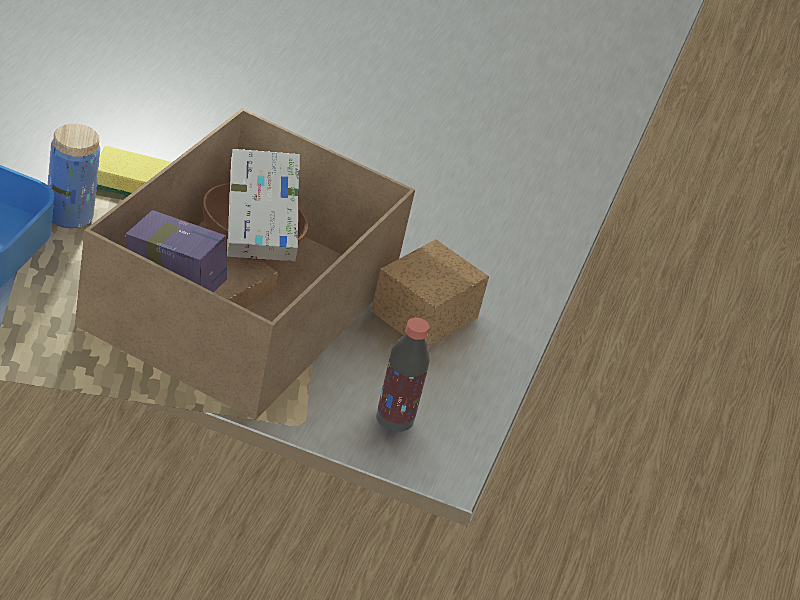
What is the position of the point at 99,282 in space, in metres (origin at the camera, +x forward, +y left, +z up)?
(2.591, 0.410, 0.024)

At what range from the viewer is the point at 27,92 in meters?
3.08

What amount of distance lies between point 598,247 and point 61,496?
1466mm

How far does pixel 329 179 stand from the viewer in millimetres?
2829

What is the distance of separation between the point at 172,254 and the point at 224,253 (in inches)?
3.00

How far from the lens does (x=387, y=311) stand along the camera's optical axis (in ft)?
9.12

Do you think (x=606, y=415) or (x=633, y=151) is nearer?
(x=633, y=151)

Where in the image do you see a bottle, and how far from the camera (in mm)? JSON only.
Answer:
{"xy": [405, 378], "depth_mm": 2552}

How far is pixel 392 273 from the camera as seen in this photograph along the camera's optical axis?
274.9 centimetres

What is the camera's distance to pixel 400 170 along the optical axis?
10.170ft

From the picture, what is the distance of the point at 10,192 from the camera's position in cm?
282.1

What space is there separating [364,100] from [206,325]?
826mm

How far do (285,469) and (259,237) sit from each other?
990 mm

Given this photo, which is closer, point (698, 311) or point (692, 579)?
point (692, 579)

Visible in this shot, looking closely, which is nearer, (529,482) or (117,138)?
(117,138)

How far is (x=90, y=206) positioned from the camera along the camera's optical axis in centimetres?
281.4

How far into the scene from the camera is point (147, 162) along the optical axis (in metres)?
2.93

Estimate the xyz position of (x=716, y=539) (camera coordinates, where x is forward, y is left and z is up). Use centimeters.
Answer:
(364.3, -60.7, -45.9)
